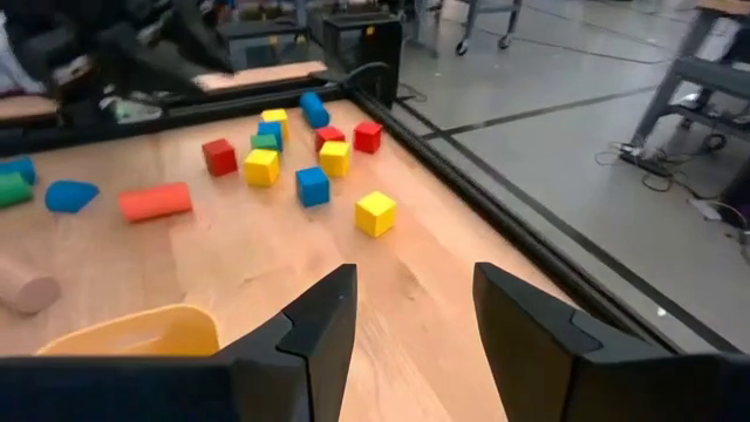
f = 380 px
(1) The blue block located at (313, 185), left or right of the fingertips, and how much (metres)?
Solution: 0.079 m left
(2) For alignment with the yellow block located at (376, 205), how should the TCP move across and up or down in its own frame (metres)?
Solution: 0.012 m left and 0.070 m down
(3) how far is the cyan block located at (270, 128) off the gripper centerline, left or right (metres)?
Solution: 0.148 m left
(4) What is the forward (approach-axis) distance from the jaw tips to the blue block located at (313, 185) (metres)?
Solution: 0.287 m
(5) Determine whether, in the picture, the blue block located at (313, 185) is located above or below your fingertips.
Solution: above
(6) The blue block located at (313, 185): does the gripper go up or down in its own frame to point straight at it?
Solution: down
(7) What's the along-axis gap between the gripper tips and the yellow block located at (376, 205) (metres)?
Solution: 0.257 m
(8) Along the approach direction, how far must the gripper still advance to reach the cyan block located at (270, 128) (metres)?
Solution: 0.392 m
